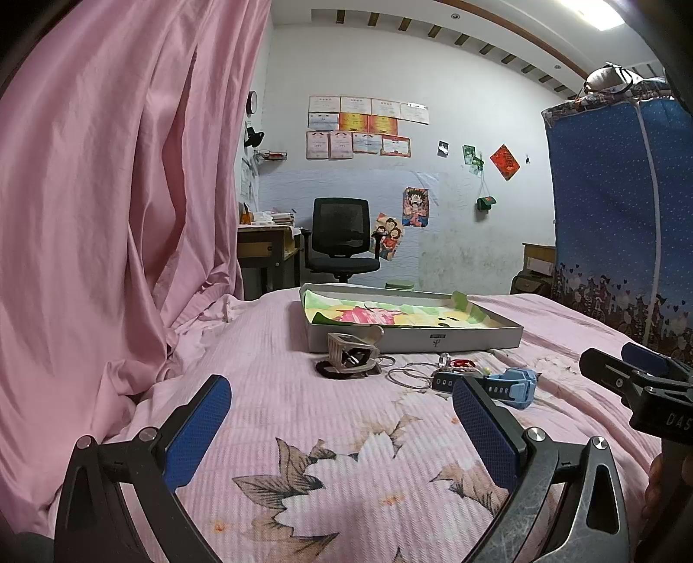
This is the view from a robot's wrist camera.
Figure out whether the point at 498,383 or the spot at 341,220 is nearer the camera.
point at 498,383
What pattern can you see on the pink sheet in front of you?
It has large pale flowers with brownish leaves.
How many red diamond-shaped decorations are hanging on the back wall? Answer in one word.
One
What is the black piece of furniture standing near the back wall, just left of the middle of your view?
An office chair
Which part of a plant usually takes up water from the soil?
The roots
